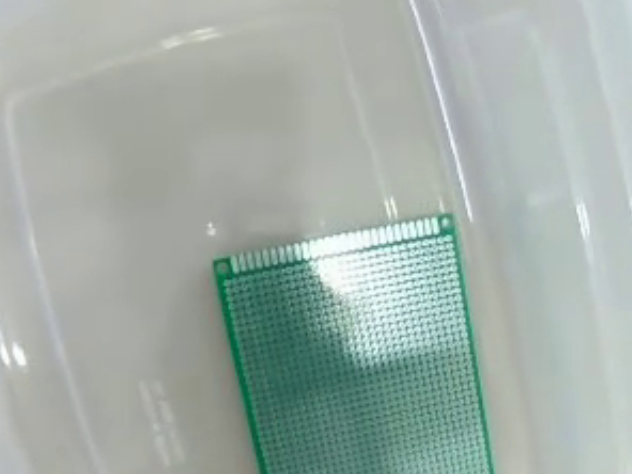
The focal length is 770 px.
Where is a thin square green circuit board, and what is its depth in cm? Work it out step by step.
Location: (349, 325)
Edges: (250, 426), (478, 381)
Size in the image = √((478 - 250)² + (426 - 381)²) = 232 px
Actual size ≈ 7.9 cm
Distance from the camera = focal length · actual size / size in the image = 770 · 7.9 / 232 = 26.2 cm
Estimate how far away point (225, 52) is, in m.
0.232
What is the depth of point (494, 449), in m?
0.273
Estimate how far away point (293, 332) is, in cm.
25.0
